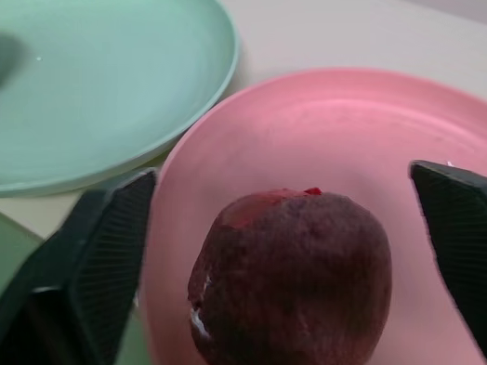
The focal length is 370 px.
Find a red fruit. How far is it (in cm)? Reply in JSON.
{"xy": [292, 284], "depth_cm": 8.7}
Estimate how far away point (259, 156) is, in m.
0.174
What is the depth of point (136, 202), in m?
0.084
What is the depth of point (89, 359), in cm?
6.4
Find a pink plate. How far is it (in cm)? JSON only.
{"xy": [400, 138], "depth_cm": 19.2}
